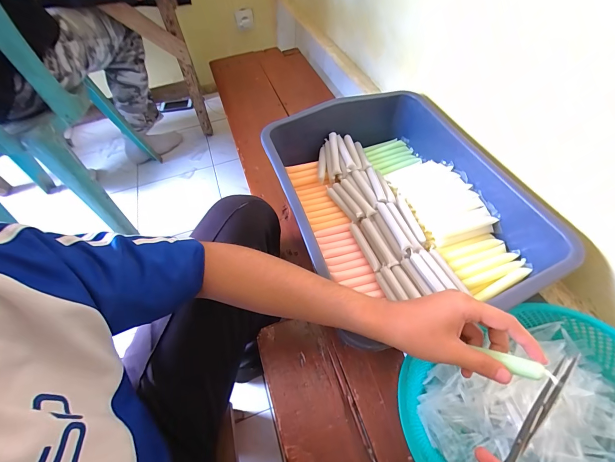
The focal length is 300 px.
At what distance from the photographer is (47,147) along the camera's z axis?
729 mm

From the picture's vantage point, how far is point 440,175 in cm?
59.0

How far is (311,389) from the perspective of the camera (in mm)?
462

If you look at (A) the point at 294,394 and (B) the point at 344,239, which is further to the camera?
(B) the point at 344,239

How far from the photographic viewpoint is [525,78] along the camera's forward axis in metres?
0.766

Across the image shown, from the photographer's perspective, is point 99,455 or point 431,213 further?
point 431,213

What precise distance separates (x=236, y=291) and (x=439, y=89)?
0.792m

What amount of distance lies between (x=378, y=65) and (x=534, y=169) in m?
0.568

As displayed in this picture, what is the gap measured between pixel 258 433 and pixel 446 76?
100.1 centimetres

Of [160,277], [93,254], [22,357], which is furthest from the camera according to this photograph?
[160,277]

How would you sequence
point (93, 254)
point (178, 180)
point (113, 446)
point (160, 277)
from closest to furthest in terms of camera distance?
point (113, 446) < point (93, 254) < point (160, 277) < point (178, 180)

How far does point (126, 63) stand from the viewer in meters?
0.981

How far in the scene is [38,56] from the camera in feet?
2.226

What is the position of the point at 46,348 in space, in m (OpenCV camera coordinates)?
(-0.200, 0.090, 0.227)

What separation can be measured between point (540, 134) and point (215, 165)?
3.568 ft

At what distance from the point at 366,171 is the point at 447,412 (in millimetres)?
446

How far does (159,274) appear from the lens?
310mm

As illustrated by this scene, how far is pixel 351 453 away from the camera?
0.410m

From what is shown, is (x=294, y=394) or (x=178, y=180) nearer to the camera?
(x=294, y=394)

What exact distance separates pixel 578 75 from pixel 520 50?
0.540ft

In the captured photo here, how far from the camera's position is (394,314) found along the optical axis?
0.949ft

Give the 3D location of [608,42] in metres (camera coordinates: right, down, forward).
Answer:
(0.691, -0.432, 0.682)

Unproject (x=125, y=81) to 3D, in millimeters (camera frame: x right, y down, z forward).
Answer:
(-618, -506, 1007)
